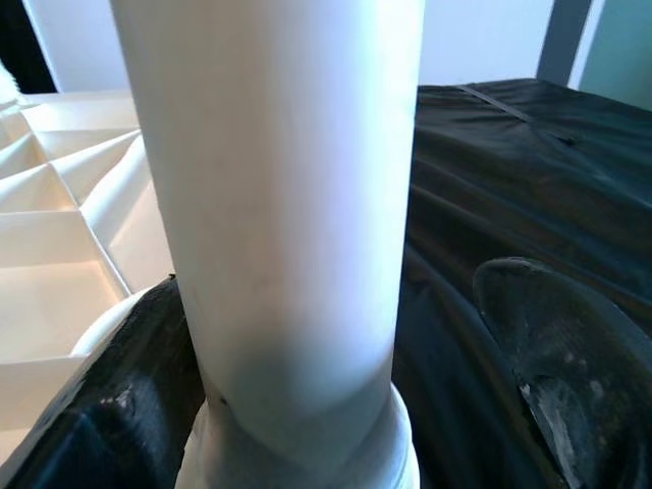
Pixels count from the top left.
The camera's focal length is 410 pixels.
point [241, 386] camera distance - 6.3 cm.
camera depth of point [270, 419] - 6.5 cm.
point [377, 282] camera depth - 6.1 cm.
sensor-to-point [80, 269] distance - 23.4 cm.
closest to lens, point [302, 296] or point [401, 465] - Point [302, 296].
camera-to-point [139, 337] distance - 6.4 cm.
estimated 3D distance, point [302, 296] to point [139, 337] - 2.9 cm.
